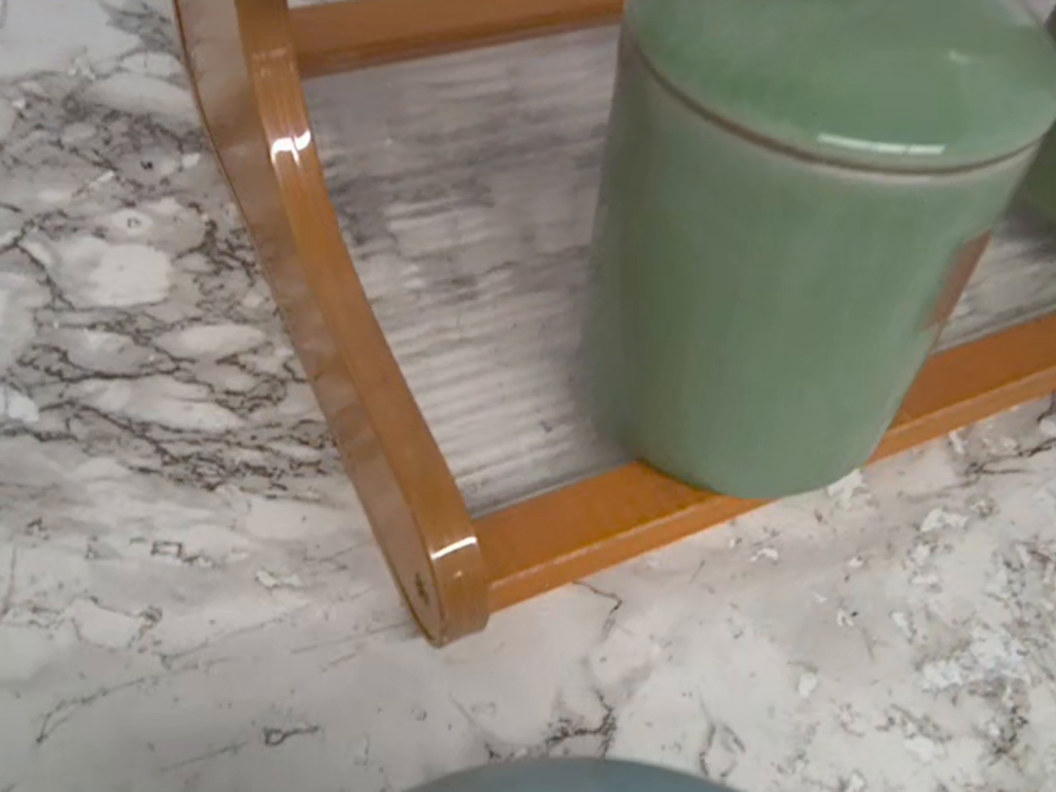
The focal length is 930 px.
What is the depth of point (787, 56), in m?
0.148
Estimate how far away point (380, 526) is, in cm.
21.3
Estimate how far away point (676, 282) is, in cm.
17.5
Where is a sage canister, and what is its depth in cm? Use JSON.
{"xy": [836, 101], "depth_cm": 14.6}
